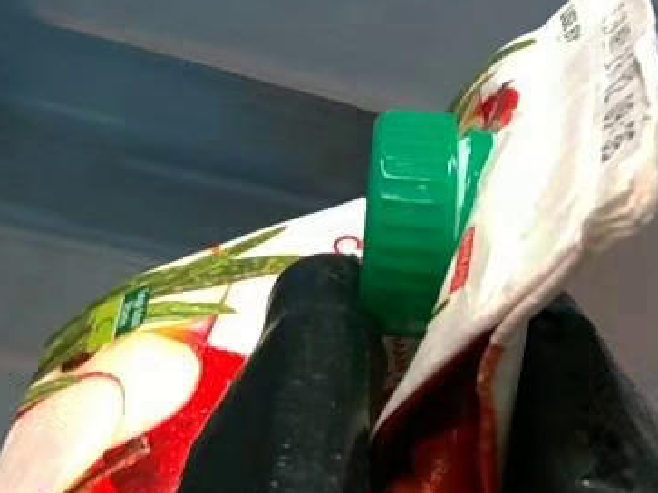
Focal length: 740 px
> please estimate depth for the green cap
78 millimeters
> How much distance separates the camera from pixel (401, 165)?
80 millimeters
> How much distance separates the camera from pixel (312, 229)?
117 millimeters
